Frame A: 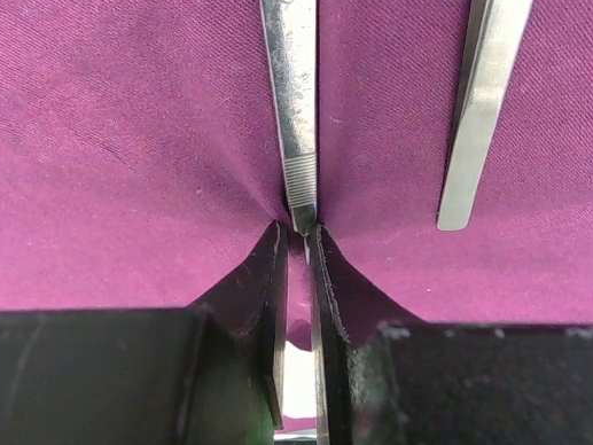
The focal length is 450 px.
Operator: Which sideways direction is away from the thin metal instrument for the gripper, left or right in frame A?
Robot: left
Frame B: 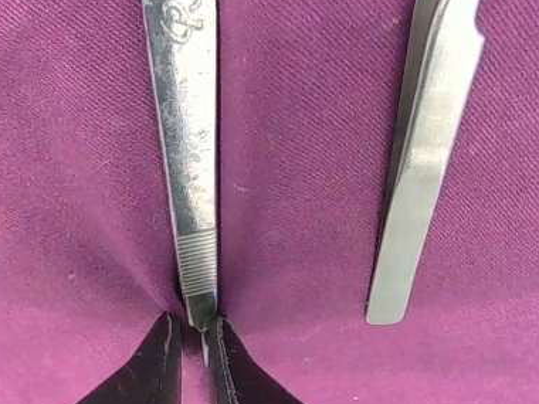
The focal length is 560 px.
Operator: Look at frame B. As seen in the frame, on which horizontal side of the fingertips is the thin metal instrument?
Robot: right
